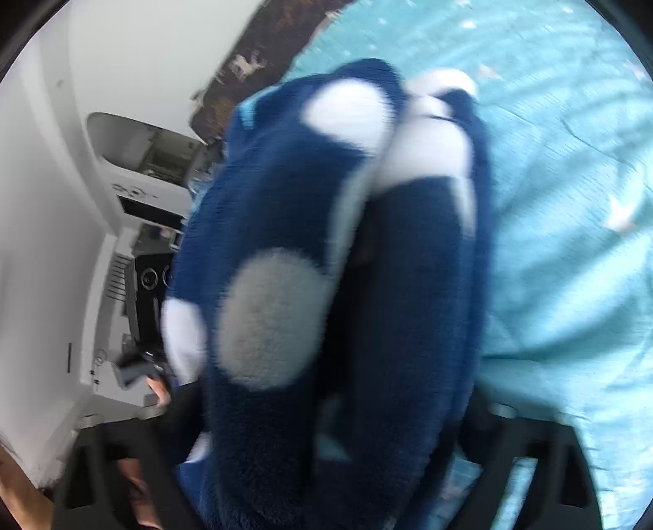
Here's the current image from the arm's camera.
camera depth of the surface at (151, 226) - 348 centimetres
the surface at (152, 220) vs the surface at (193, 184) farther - The surface at (152, 220)
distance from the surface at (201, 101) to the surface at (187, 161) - 249 centimetres
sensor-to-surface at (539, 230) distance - 9 centimetres
